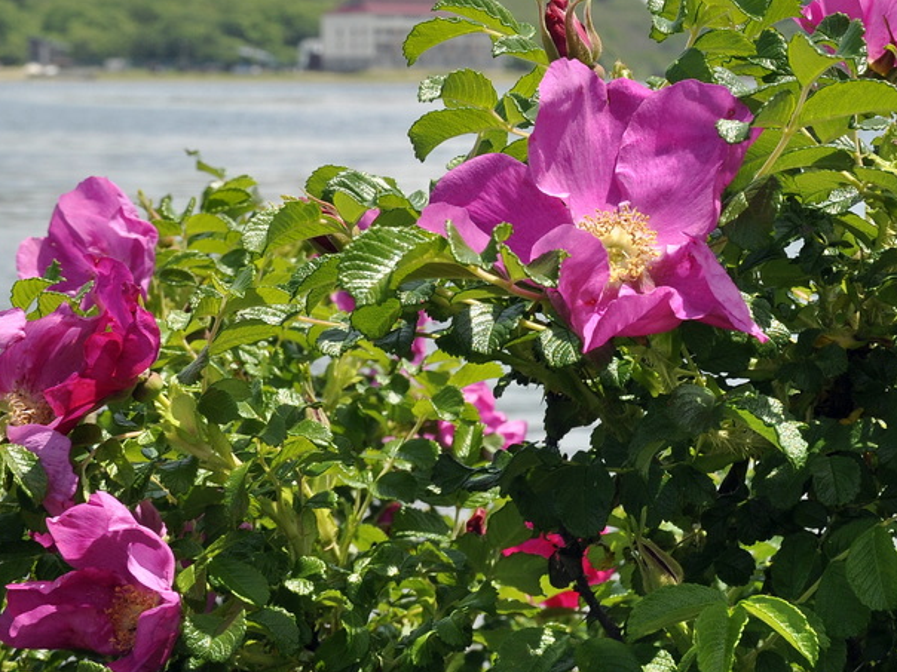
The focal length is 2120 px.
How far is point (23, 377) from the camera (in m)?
0.50
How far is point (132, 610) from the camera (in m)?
0.50
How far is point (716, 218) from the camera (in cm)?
49.7
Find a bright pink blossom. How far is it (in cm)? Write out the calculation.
Location: (614, 203)
Opposite edges: (473, 157), (764, 337)
Size in the image = √((764 − 473)² + (337 − 157)²) = 342 px
True size ≈ 8.0 cm
Depth = focal length × true size ÷ size in the image = 2120 × 8.0 ÷ 342 = 49.6 cm
